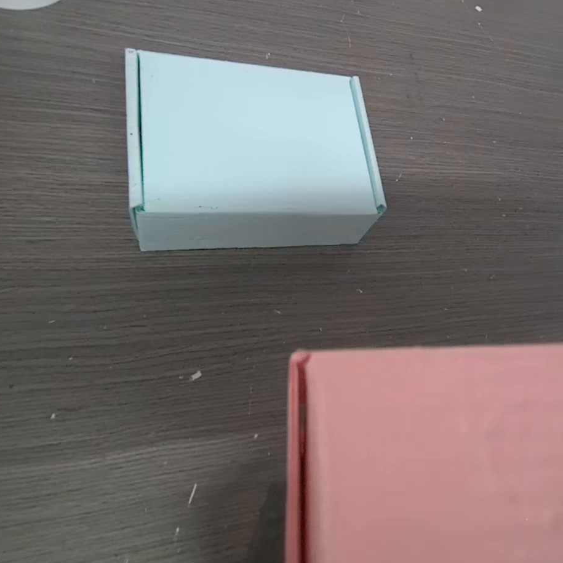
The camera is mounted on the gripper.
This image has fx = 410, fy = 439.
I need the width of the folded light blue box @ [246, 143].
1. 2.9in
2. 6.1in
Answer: 2
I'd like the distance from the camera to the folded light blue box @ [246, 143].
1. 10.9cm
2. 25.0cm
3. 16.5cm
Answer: 2
